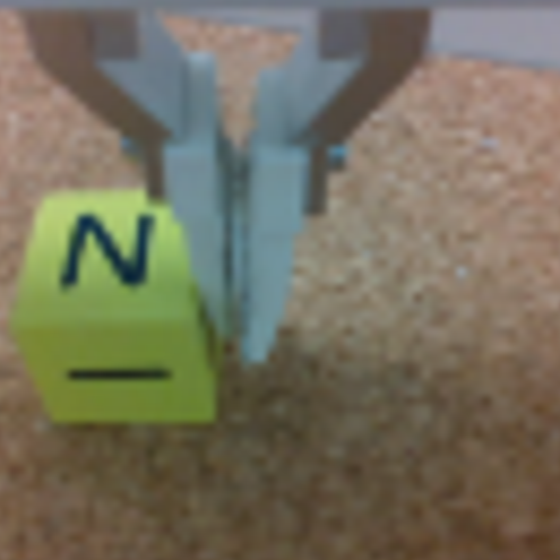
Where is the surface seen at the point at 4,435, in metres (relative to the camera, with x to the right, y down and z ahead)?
(-0.057, 0.032, 0.185)

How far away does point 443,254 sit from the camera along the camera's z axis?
0.703ft

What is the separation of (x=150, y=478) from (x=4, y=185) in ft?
0.324

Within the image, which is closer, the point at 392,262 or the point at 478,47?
the point at 392,262

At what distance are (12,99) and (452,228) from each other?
13.2 centimetres

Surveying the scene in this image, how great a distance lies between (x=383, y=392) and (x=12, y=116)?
13.7 centimetres

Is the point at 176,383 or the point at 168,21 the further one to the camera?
the point at 168,21

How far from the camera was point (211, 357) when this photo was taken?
18.1cm

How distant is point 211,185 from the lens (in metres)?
0.140

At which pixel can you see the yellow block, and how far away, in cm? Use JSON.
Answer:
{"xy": [124, 305], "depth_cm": 15.5}

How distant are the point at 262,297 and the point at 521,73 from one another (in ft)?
0.441

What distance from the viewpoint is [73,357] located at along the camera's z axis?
0.171m

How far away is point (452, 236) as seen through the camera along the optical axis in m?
0.218

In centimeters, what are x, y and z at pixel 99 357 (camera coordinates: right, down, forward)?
(-3.4, 1.5, 17.1)

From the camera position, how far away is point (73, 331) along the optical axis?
6.17 inches

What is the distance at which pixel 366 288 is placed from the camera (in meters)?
0.208

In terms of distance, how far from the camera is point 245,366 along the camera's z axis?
0.639 feet

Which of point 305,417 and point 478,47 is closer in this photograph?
point 305,417
